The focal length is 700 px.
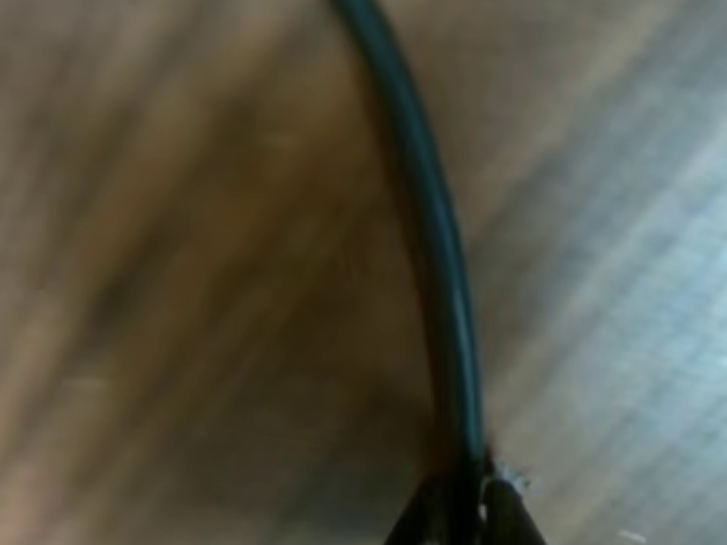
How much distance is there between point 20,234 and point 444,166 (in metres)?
0.049

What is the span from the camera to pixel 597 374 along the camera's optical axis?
85 mm

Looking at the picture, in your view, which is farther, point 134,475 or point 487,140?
point 134,475

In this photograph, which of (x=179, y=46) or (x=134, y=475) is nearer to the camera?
(x=179, y=46)

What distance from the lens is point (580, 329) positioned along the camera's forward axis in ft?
0.272

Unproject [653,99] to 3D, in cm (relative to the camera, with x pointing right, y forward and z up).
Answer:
(3.1, 7.1, 1.9)

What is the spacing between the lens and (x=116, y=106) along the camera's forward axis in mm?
79

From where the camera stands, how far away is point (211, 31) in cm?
7.5

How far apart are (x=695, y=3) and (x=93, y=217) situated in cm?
7.0

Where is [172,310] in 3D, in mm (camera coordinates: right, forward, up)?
(-22, 88, -4)

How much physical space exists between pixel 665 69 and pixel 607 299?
0.090 feet

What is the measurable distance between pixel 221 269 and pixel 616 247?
4.6cm

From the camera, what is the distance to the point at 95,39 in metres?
0.077

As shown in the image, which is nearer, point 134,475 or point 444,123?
point 444,123

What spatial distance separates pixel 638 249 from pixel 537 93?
22 mm

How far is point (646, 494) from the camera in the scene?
9.1cm

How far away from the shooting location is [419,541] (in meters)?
0.072

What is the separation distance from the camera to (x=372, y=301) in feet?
0.278

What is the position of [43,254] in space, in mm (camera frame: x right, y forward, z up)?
(-36, 87, 2)

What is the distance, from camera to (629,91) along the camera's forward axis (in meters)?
0.071

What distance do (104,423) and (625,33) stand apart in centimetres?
8.0
